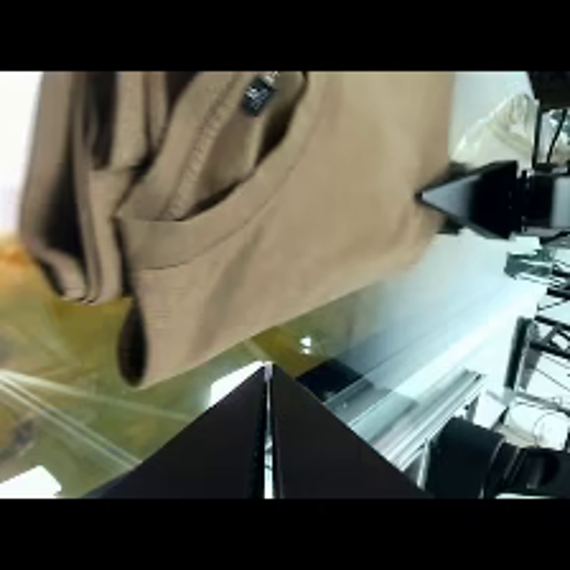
### Estimate the true distance between the surface at (497,342) and the surface at (212,120). Use m. No need to be exact. Leave out the unit.
0.83

### How far from the camera would you say the surface at (380,161) is (m)? No need to be exact. Leave out the unit.
0.48

### So how far away from us is the surface at (90,479) in this picture (m)? No need to be exact. Leave out the unit.
0.32

### distance camera the surface at (497,342)
Use m. No need to be exact. Leave out the unit.
1.01

